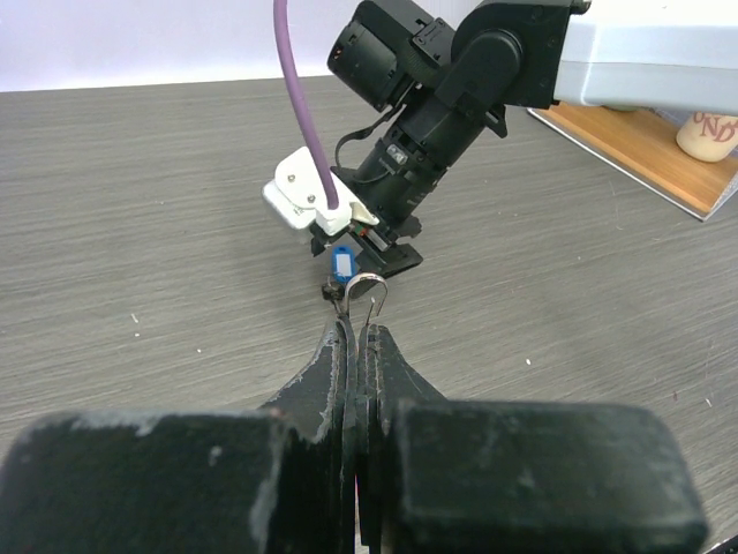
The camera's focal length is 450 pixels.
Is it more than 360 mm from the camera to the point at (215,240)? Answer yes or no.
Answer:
yes
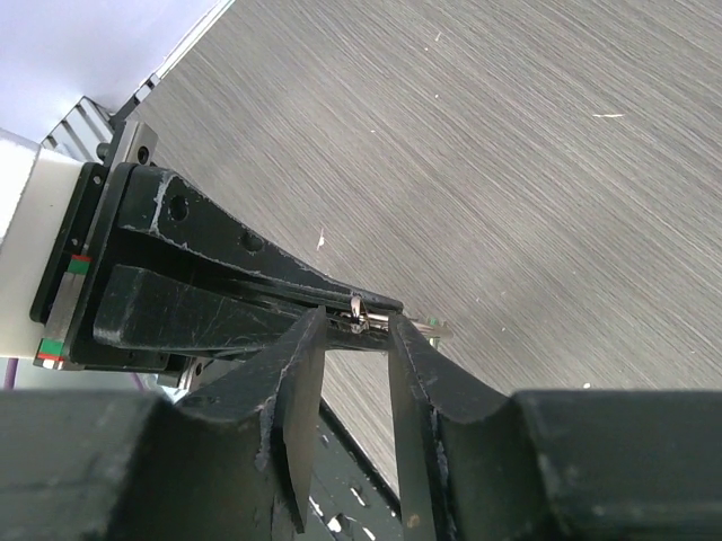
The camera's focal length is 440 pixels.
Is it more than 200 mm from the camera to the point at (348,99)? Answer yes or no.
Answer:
yes
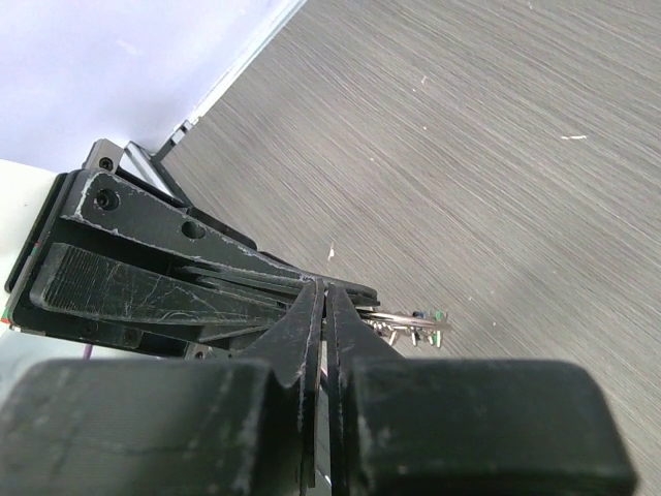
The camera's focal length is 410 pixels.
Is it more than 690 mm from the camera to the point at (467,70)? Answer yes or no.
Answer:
no
